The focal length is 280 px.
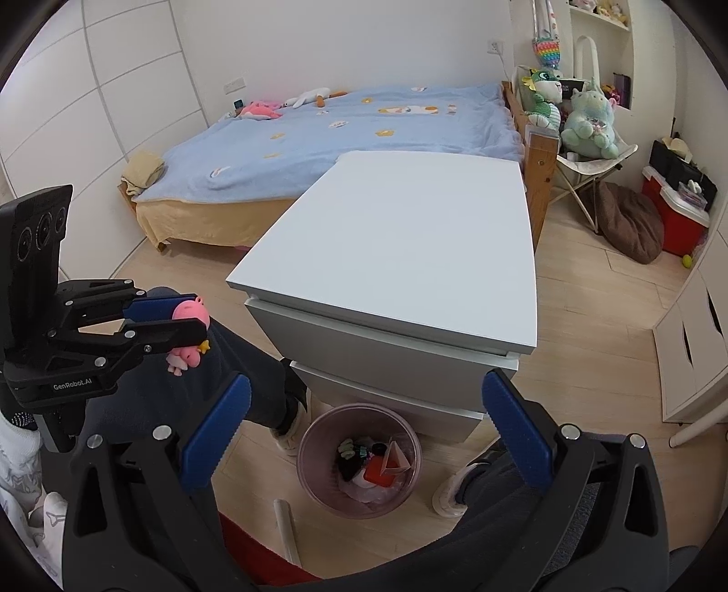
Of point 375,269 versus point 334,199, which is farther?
point 334,199

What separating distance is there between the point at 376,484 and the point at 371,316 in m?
0.451

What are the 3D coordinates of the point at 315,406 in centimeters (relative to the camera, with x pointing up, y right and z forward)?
(-29.2, -13.0, 68.9)

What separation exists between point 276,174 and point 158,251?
1.321 m

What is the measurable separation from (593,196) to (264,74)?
220.0 centimetres

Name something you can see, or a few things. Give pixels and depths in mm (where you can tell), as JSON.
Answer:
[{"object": "light blue blanket", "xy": [346, 132], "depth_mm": 904}, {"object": "white rectangular bench", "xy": [409, 237], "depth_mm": 313}, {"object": "figurine", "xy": [192, 309], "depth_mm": 154}, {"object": "red storage box", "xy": [677, 223]}]

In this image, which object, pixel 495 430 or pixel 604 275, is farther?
pixel 604 275

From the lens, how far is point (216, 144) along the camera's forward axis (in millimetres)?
1193

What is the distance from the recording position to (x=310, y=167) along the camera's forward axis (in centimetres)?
68.0

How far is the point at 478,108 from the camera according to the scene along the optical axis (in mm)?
953

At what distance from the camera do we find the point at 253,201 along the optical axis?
76.3 cm

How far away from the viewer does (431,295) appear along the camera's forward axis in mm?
254

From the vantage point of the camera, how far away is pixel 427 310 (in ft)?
0.801

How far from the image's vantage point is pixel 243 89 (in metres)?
1.590

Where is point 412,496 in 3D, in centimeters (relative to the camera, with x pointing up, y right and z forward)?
(-45.0, 10.9, 50.2)

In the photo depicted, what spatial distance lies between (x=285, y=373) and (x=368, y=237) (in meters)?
0.438

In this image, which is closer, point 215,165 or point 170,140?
point 215,165

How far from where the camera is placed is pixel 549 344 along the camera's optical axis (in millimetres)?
677
